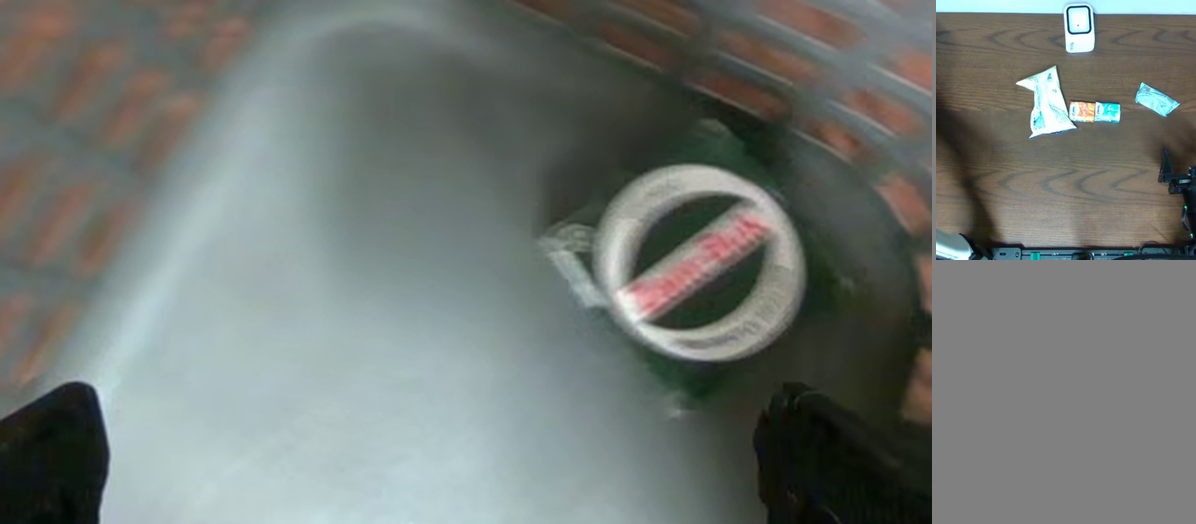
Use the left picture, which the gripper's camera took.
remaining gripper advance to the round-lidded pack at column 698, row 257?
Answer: Close to 12.4 centimetres.
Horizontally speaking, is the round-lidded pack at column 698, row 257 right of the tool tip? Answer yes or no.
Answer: yes
